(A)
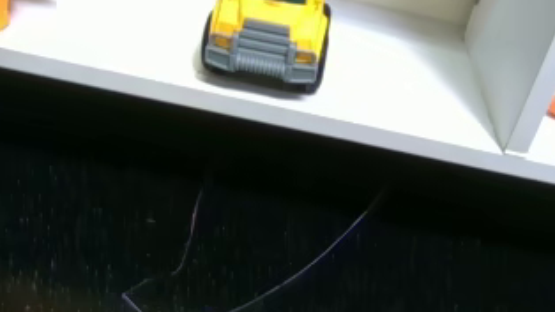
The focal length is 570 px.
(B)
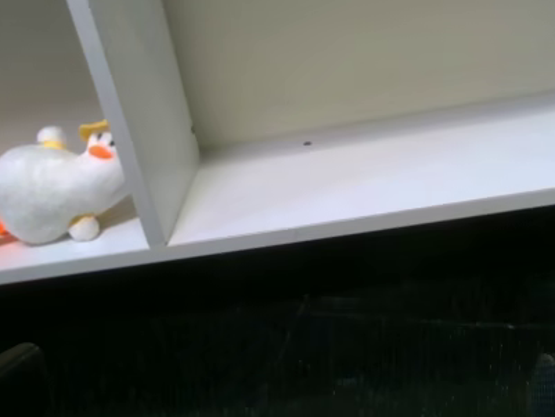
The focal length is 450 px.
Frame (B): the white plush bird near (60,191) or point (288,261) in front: white plush bird near (60,191)
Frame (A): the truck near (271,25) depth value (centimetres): 27.8
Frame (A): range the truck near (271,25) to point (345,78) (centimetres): 7.2
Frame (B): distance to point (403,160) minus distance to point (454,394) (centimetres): 10.4
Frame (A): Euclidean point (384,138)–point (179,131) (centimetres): 18.6
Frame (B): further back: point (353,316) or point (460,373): point (353,316)
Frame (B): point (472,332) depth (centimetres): 32.0
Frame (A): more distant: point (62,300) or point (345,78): point (345,78)
